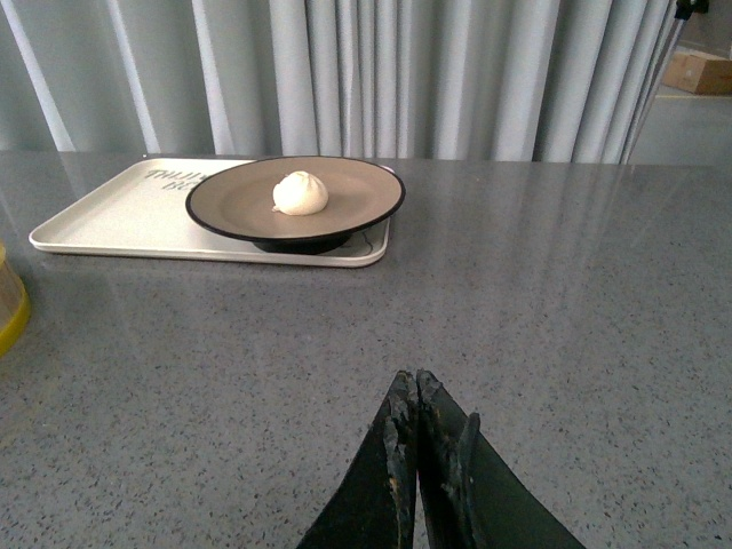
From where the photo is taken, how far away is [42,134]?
778 mm

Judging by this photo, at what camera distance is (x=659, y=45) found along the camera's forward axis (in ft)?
2.020

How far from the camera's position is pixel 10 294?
0.357m

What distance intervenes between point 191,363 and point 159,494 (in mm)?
105

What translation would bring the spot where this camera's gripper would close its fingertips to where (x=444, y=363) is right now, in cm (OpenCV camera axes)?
(4.9, 3.8, 23.4)

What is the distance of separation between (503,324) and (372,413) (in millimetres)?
143

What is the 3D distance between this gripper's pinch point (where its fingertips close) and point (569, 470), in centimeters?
21.0

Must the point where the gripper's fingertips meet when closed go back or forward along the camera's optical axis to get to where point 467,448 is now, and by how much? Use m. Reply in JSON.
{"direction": "back", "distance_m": 0.028}

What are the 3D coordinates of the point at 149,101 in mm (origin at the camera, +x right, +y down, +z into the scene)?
(-338, -278, 702)

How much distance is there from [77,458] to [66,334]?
5.28 inches

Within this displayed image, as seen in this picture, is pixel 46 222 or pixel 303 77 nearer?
pixel 46 222

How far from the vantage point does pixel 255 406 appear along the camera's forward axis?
11.75 inches

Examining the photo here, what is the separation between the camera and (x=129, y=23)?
0.644 m

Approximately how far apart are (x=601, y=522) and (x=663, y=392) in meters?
0.121

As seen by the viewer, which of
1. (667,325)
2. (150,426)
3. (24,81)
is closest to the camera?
(150,426)

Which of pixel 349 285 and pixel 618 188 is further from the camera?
pixel 618 188

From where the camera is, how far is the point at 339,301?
1.306 ft

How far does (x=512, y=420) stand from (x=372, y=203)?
10.92 inches

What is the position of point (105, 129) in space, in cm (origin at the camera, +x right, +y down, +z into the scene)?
(-44.5, -25.6, 77.0)

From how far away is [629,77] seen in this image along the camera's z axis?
63.6cm

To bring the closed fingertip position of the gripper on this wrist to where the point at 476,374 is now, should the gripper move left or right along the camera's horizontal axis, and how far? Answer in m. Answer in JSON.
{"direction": "right", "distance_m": 0.070}

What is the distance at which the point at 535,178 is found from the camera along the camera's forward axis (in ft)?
2.146

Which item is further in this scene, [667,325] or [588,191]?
[588,191]

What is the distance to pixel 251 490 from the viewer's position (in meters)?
0.249

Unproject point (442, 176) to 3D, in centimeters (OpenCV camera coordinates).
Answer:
(11.0, -15.1, 66.7)

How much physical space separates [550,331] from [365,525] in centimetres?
34.0

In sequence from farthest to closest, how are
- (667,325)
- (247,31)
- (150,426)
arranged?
(247,31)
(667,325)
(150,426)
